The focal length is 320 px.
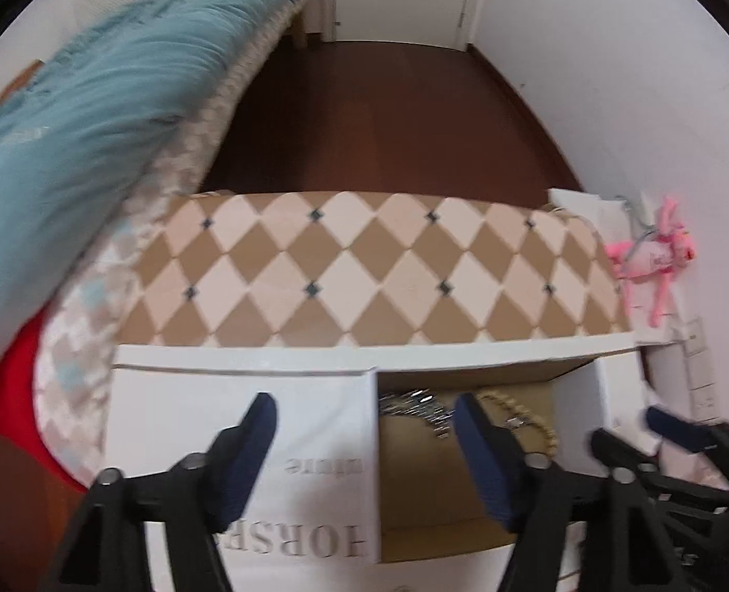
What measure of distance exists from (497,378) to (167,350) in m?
0.28

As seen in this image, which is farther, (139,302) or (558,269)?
(558,269)

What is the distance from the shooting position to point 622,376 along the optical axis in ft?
0.84

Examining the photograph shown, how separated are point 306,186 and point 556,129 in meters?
1.03

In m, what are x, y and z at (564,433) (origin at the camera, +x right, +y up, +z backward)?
(0.174, -0.116, -0.217)

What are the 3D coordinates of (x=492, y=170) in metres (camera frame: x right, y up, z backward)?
(0.463, 0.461, -1.035)

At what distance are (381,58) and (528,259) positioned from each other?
1.72 meters

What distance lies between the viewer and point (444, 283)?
292mm

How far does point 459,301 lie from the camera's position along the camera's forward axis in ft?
0.94

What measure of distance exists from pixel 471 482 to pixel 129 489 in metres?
0.24

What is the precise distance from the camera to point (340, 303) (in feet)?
0.91

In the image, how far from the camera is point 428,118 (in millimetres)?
1151

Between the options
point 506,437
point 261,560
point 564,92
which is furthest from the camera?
point 564,92

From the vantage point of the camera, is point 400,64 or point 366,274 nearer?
point 366,274

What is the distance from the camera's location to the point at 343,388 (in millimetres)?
246

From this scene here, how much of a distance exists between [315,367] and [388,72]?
163.0 cm

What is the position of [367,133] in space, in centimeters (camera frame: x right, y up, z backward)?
(1.0, 60.3, -107.4)

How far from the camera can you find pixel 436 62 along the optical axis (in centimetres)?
146.0

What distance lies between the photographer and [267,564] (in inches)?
6.93

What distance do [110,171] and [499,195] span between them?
1058 mm

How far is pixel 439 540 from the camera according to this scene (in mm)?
162

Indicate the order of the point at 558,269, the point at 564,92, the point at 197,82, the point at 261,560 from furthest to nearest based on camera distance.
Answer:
the point at 564,92, the point at 197,82, the point at 558,269, the point at 261,560
